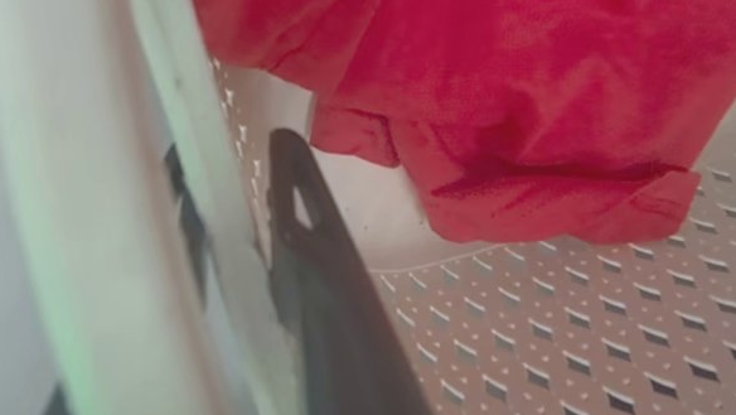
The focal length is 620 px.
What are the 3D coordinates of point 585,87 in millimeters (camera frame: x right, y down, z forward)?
(72, -41, 219)

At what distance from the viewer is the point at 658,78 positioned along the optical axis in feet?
0.736

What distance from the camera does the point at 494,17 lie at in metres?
0.199

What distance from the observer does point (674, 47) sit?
0.218 m

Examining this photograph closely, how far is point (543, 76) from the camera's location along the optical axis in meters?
0.212

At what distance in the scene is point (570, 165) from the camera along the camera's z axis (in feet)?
0.776

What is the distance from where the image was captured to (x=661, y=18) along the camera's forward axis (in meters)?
0.210

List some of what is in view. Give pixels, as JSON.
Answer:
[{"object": "laundry basket", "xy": [713, 332]}]

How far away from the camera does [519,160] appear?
0.232m

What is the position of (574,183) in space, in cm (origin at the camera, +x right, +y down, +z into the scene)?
(7.0, -0.9, 23.0)

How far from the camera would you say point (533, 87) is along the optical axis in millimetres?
212
